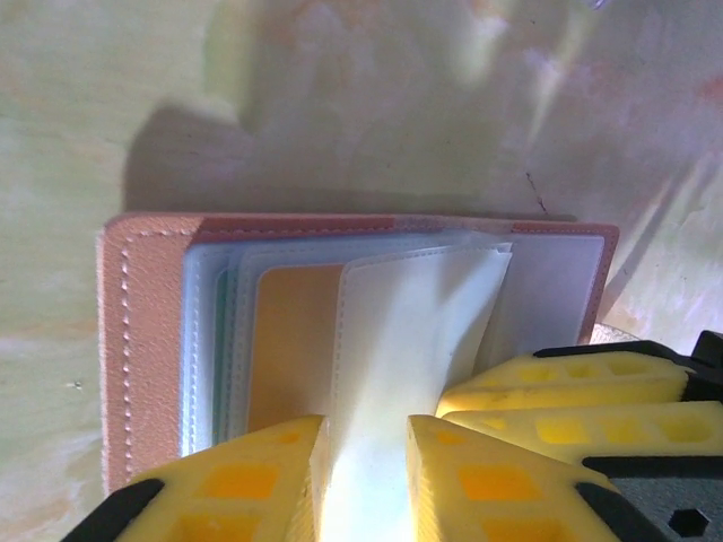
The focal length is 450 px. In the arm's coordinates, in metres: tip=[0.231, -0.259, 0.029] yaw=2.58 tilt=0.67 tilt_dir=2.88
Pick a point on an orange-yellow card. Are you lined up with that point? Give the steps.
Orange-yellow card: at (292, 339)
Where the gripper would land if it went straight down: (349, 395)
Offset right in the image ≈ -0.014 m
Offset up in the image ≈ 0.018 m
Image right, in the arm's axes = (cos(yaw), sin(yaw)) = (cos(2.58), sin(2.58)) = (-0.846, 0.533)
Image up, in the arm's axes = (-sin(yaw), cos(yaw)) = (-0.533, -0.846)
Move = offset right × image right + offset up × image up = -0.014 × (-0.846, 0.533) + 0.018 × (-0.533, -0.846) = (0.002, -0.023) m
Target = tip + move = (0.231, -0.259) + (0.002, -0.023) = (0.233, -0.282) m
Length of the move = √(0.002² + (-0.023)²) = 0.023 m
Lined up (within 0.02 m)? 0.023 ≥ 0.02, so no
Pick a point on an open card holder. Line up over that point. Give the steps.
Open card holder: at (119, 339)
Where the gripper would land if it went straight down: (349, 395)
Offset right in the image ≈ -0.042 m
Offset up in the image ≈ 0.024 m
Image right, in the arm's axes = (cos(yaw), sin(yaw)) = (cos(2.58), sin(2.58)) = (-0.846, 0.533)
Image up, in the arm's axes = (-sin(yaw), cos(yaw)) = (-0.533, -0.846)
Move = offset right × image right + offset up × image up = -0.042 × (-0.846, 0.533) + 0.024 × (-0.533, -0.846) = (0.023, -0.043) m
Target = tip + move = (0.231, -0.259) + (0.023, -0.043) = (0.254, -0.302) m
Length of the move = √(0.023² + (-0.043)²) = 0.049 m
Lined up already (within 0.02 m)? 0.049 ≥ 0.02, so no
